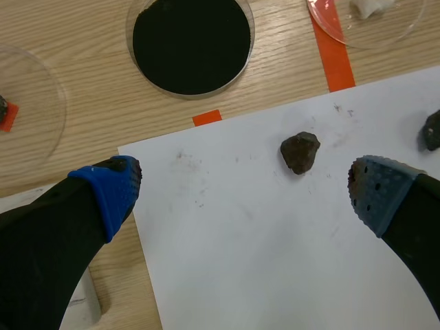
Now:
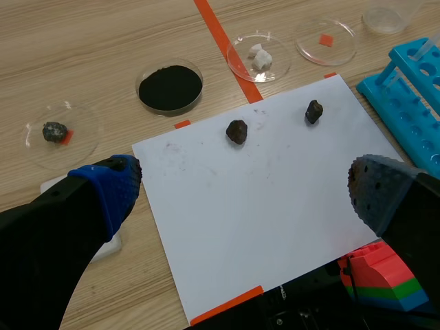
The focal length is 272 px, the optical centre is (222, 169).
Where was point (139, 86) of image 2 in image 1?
[134, 27]
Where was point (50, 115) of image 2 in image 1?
out of view
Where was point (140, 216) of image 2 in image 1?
[130, 272]
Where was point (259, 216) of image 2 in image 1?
[307, 295]
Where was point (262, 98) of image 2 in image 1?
[354, 84]
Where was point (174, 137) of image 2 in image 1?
[190, 141]
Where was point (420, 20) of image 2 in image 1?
out of view
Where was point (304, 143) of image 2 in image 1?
hidden
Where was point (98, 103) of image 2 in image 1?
[60, 52]
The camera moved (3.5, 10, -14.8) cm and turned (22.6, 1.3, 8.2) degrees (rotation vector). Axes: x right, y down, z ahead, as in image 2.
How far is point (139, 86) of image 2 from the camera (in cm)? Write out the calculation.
In image 1: (134, 27)
Lens distortion: small
Without the rotation = (134, 27) rotated by (-22.6, -1.3, -8.2) degrees = (126, 157)
Parallax in y = 157 − 86 = 71 px
Pixels from centre = 157 − 169 = -12 px
Depth = (focal length × move down − pixels from centre × move ahead) ÷ parallax = (272 × 10 − (-12) × (-14.8)) ÷ 71 = (2720 − 177.6) ÷ 71 = 2542.4 ÷ 71 = 35.8 cm
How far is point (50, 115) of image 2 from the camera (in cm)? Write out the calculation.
In image 1: out of view, so can't triangulate
Depth by eye ≈ 34.4 cm
